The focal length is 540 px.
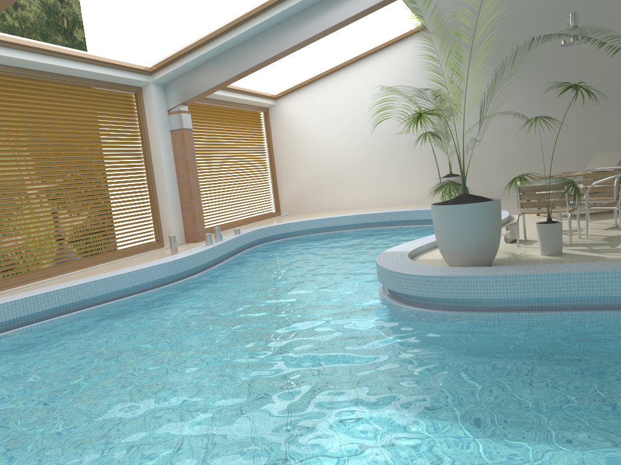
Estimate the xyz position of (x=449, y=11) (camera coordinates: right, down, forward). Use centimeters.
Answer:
(308, -490, 1191)

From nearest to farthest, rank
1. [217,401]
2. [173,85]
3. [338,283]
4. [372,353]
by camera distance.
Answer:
[217,401]
[372,353]
[338,283]
[173,85]

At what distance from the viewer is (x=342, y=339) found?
4.30 m

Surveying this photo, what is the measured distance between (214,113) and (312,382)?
1035cm

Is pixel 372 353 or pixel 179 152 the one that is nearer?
pixel 372 353

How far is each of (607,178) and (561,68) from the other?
7.40 meters

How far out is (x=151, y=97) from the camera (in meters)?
9.88

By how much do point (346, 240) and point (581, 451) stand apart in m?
8.02

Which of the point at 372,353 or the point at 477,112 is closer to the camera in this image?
the point at 372,353

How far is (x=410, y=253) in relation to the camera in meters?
6.09

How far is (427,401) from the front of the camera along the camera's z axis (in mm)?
3017

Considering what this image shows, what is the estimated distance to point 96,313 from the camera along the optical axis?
6254mm

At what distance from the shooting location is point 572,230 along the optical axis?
6.69 m

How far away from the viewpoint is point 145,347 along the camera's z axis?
15.3ft

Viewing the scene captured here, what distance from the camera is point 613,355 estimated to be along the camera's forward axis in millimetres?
3369

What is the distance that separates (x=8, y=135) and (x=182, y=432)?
6.29 meters

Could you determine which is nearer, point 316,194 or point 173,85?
point 173,85

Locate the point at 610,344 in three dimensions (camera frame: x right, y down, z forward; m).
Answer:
(1.99, 0.74, 3.55)

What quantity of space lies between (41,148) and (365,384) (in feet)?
22.6

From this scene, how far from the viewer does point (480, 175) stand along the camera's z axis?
13.1 m

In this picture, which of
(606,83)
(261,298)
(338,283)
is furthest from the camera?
(606,83)

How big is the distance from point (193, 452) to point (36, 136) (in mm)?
6816

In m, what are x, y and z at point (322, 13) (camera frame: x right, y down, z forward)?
(0.20, -3.63, 8.88)
